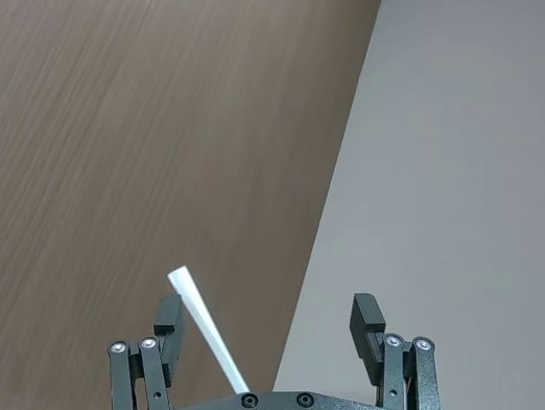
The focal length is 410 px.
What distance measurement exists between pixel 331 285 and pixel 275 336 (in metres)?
0.133

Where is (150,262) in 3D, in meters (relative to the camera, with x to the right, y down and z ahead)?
(-0.117, 0.055, 0.390)

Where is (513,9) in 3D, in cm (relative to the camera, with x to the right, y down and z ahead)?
(43.9, -35.5, 78.4)

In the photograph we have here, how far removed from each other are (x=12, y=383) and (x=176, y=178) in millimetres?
223

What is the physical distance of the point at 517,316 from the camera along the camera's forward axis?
0.590 metres

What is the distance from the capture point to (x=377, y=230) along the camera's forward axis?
0.719 meters

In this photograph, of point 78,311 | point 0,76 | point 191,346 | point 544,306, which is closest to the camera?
point 0,76

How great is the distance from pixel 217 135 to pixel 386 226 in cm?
37.9

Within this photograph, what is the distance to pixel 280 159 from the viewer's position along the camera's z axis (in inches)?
23.92

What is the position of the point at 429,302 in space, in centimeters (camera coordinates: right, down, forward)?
(24.4, 15.2, 64.2)

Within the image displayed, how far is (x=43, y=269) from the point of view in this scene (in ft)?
0.956

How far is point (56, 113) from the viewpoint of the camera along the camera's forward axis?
289 millimetres

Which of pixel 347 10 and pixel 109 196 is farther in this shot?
pixel 347 10

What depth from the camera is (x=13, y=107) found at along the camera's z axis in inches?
10.31

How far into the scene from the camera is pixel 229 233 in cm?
50.8

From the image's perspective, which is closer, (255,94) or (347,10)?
(255,94)

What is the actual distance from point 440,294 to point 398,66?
454 mm

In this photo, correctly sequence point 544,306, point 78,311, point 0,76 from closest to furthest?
point 0,76 < point 78,311 < point 544,306

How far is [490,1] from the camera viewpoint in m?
0.810

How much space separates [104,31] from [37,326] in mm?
230

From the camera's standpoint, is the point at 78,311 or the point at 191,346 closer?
the point at 78,311

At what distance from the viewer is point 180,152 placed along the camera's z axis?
0.410 meters

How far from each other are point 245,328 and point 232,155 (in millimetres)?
249
